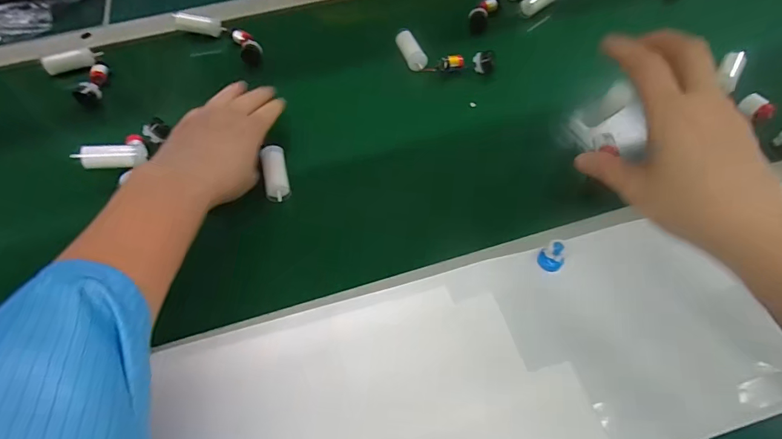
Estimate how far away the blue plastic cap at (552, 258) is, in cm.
31.3
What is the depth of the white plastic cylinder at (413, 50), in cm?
46.6
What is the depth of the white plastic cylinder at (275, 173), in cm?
37.5
